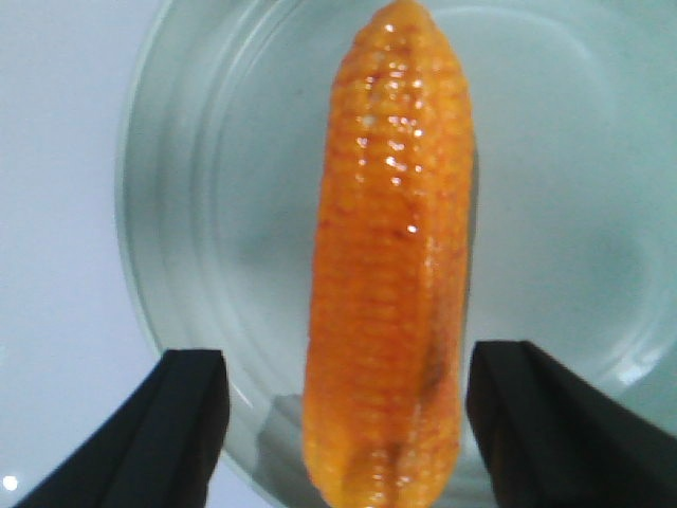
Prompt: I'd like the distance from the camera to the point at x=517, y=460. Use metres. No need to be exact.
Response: 0.08 metres or so.

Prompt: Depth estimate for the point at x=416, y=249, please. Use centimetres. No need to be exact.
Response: Looks like 12 centimetres.

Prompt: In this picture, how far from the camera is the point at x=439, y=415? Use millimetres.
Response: It's 131 millimetres away.

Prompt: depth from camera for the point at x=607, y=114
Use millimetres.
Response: That's 142 millimetres.

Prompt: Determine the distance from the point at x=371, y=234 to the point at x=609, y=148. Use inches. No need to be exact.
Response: Looks like 3 inches.

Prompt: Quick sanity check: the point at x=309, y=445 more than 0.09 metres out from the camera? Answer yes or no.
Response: Yes

